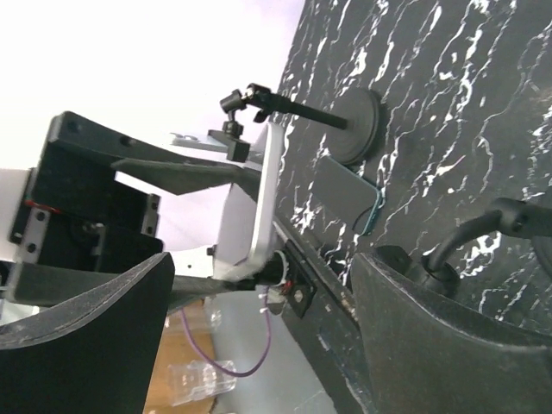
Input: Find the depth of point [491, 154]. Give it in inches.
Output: 14.7 in
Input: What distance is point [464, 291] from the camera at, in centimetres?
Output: 38.5 cm
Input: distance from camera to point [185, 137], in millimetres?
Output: 439 mm
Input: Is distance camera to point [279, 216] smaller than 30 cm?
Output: no
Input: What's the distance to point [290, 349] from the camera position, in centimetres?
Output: 65.6 cm
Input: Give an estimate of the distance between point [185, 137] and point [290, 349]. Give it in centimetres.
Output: 42.0 cm
